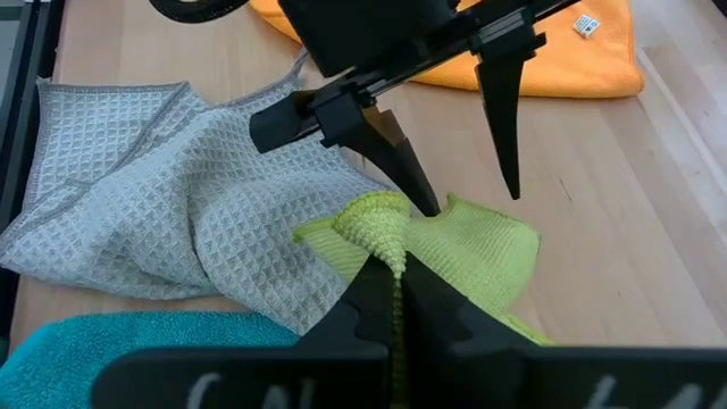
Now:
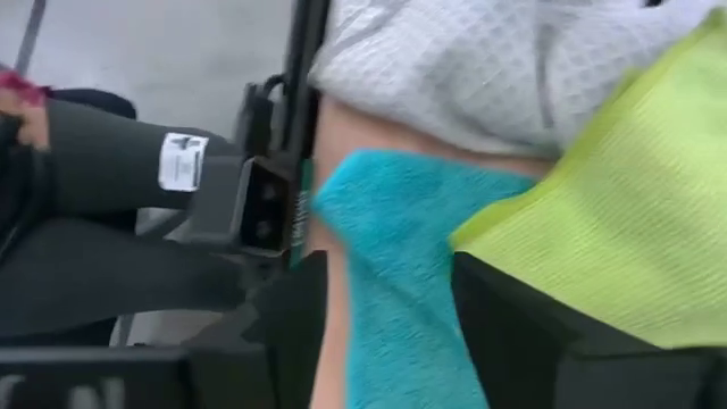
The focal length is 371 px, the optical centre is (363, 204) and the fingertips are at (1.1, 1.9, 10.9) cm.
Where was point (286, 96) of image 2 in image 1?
out of view
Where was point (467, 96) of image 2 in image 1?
[142, 262]
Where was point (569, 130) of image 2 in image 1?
[217, 277]
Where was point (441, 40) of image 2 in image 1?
[110, 224]
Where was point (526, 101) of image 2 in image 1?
[182, 262]
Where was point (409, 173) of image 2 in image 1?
[102, 333]
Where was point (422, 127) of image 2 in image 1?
[111, 291]
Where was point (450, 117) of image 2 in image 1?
[137, 277]
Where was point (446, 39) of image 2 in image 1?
[114, 223]
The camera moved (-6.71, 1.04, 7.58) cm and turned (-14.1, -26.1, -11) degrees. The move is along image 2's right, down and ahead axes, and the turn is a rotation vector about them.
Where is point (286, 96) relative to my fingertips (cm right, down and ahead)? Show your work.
In image 1: out of view, so can't triangulate
Estimated depth ≈ 22.7 cm
Right of the camera = (x − centre x) × depth / focal length = (286 − 363) × 22.7 / 371 = -4.7 cm
Down from the camera = (y − centre y) × depth / focal length = (96 − 204) × 22.7 / 371 = -6.6 cm
Offset = (right, down, depth) − fingertips = (-4.7, -6.6, 22.7) − (1.1, 1.9, 10.9) = (-5.8, -8.5, 11.8) cm
Between the fingers? no
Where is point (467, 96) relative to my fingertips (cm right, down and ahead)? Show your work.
In image 1: (142, 262)
Lens distortion: small
With the camera's turn undone = (142, 262) rotated by (14.1, 26.1, 11) degrees = (334, 145)
Disparity in x = 334 − 467 = -133 px
Pixels from centre = 334 − 363 = -29 px
Depth = (focal length × move right − pixels from centre × move ahead) / disparity = (371 × (-6.71) − (-29) × 7.58) / (-133) = (-2489.41 − (-219.82)) / (-133) = -2269.59 / (-133) = 17.1 cm
Right of the camera = (x − centre x) × depth / focal length = (467 − 363) × 17.1 / 371 = 4.8 cm
Down from the camera = (y − centre y) × depth / focal length = (96 − 204) × 17.1 / 371 = -5.0 cm
Offset = (right, down, depth) − fingertips = (4.8, -5.0, 17.1) − (1.1, 1.9, 10.9) = (3.7, -6.9, 6.2) cm
Between the fingers? no
